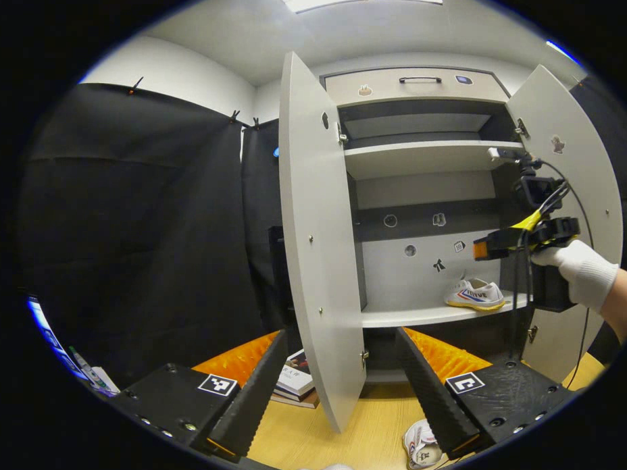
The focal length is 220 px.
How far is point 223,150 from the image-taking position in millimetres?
941

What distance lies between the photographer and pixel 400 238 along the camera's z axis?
2.155ft

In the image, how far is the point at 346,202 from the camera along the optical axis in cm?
41.3

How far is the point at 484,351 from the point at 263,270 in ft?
3.23

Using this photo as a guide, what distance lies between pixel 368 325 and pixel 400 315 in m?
0.10

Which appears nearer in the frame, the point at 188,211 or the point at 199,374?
the point at 199,374

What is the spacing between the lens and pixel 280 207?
3.445ft

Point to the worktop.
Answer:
[347, 433]

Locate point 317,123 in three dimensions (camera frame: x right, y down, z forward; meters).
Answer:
(-0.001, -0.197, 0.296)

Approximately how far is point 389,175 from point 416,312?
0.48m

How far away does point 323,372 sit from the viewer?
218mm

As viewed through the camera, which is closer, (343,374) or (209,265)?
(343,374)

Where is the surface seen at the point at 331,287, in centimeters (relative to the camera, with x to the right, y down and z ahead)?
(2.3, 8.1, 28.5)

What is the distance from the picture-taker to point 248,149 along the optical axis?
3.492 ft

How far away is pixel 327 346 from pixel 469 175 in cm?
70.9

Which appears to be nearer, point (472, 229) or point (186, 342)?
point (472, 229)

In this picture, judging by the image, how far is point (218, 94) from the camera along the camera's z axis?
46.97 inches

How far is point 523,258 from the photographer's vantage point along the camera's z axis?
377 mm
